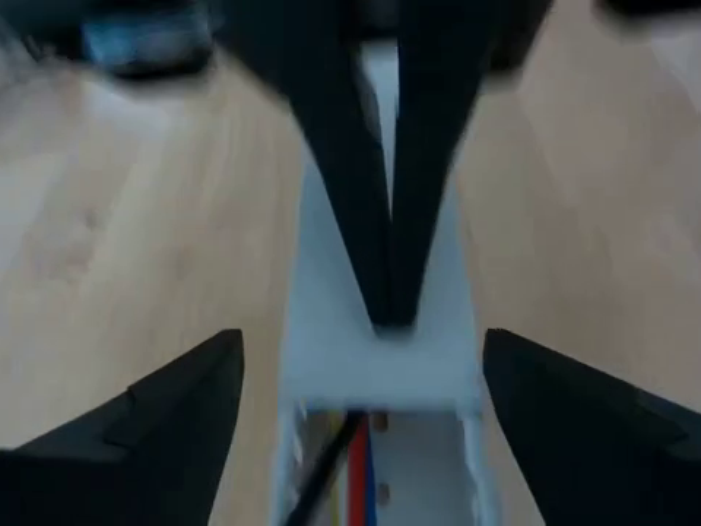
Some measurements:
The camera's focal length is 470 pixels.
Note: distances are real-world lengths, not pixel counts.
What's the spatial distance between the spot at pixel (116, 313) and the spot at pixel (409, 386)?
~5.3 inches
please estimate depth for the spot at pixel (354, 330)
~4.6 inches
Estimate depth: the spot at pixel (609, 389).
~3.0 inches
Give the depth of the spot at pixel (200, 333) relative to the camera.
~7.0 inches
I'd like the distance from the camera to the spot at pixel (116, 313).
~7.3 inches
